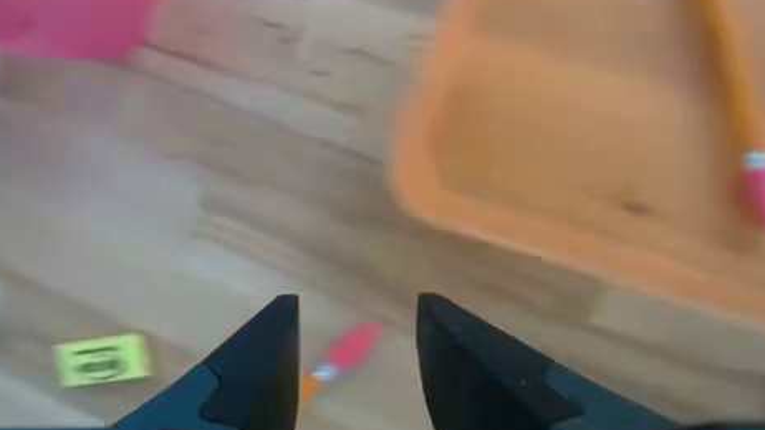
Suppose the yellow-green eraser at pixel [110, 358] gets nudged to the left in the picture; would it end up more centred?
no
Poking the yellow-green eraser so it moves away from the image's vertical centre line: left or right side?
right
